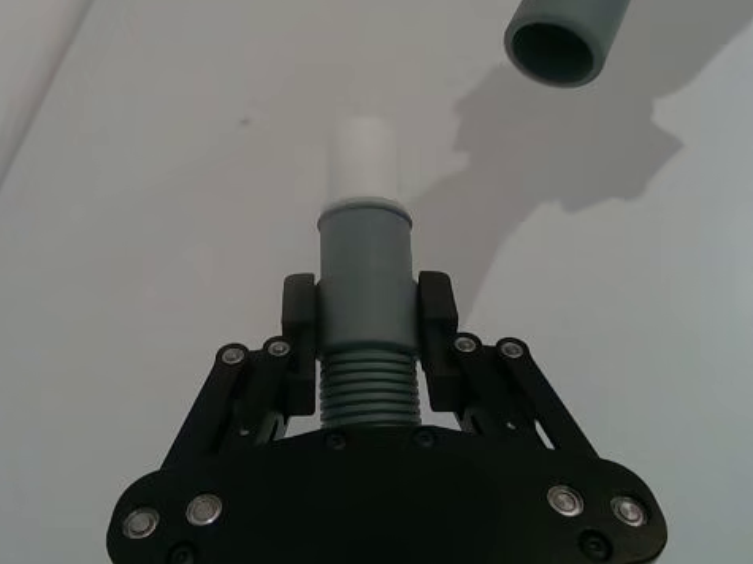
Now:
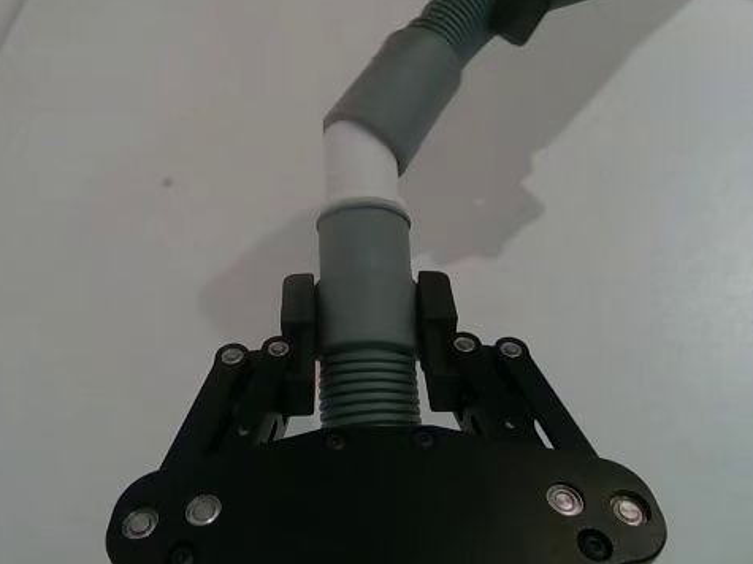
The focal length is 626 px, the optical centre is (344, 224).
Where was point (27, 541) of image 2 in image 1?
[117, 446]
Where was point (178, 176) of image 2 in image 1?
[251, 121]
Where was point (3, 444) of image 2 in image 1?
[94, 363]
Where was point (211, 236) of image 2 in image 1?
[283, 175]
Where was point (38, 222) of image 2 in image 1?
[122, 166]
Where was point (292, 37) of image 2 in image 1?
out of view
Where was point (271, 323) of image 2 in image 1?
hidden
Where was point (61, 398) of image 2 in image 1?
[144, 322]
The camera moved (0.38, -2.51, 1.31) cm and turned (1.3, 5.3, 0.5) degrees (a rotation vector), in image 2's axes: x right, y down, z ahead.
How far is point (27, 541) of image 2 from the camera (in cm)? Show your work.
Match in image 1: (117, 446)
Lens distortion: small
Corrected for the turn = (117, 446) rotated by (-1.3, -5.3, -0.5) degrees = (49, 474)
Disparity in y = 474 - 541 = -67 px
Pixels from centre = 474 - 224 = 250 px
Depth = (focal length * move down - pixels from centre * move ahead) / disparity = (626 * (-2.51) - 250 * 1.31) / (-67) = (-1571.26 - 327.5) / (-67) = -1898.76 / (-67) = 28.3 cm
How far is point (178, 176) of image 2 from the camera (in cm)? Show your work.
Match in image 1: (251, 121)
Lens distortion: small
Corrected for the turn = (251, 121) rotated by (-1.3, -5.3, -0.5) degrees = (190, 135)
Disparity in y = 135 - 176 = -41 px
Pixels from centre = 135 - 224 = -89 px
Depth = (focal length * move down - pixels from centre * move ahead) / disparity = (626 * (-2.51) - (-89) * 1.31) / (-41) = (-1571.26 - (-116.59)) / (-41) = -1454.67 / (-41) = 35.5 cm
